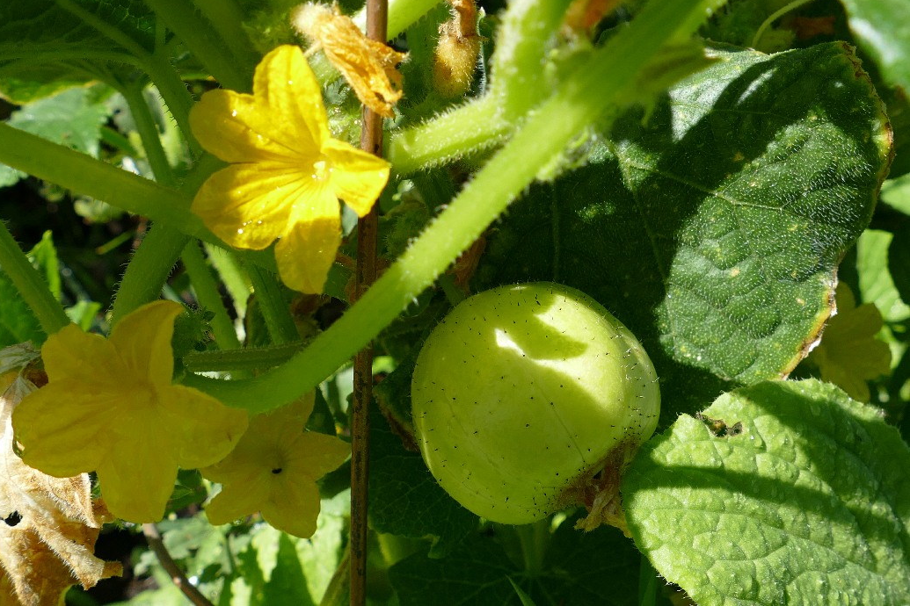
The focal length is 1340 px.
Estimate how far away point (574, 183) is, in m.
0.326
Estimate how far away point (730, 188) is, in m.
0.314
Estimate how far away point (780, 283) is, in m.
0.310
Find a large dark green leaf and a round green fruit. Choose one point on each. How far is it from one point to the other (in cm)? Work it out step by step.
Large dark green leaf: pixel (713, 216), depth ≈ 31.5 cm
Round green fruit: pixel (533, 402), depth ≈ 27.2 cm
Difference across the image ≈ 6.1 cm
Depth difference = 31.5 - 27.2 = 4.3 cm
Straight-line distance = √(difference across the image² + depth difference²) = √(6.1² + 4.3²) = 7.5 cm
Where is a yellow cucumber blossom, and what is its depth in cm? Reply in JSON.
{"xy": [281, 169], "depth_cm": 26.3}
